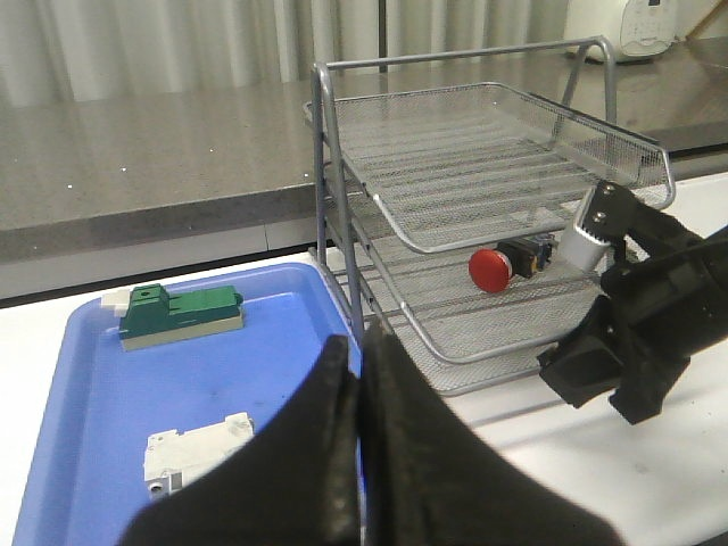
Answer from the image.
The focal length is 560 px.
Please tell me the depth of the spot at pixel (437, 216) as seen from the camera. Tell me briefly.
Somewhere near 18.3 inches.
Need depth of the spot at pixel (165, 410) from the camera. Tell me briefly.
It's 19.3 inches away.
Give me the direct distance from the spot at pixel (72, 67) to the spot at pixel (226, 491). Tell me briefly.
Close to 49.3 inches.
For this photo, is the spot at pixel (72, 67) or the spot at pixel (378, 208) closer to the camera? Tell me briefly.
It's the spot at pixel (378, 208).
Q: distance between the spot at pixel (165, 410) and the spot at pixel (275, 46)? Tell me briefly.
I get 38.5 inches.
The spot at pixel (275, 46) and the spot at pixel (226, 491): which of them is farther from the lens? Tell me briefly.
I'd go with the spot at pixel (275, 46).
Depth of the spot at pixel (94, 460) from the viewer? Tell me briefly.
It's 17.5 inches away.
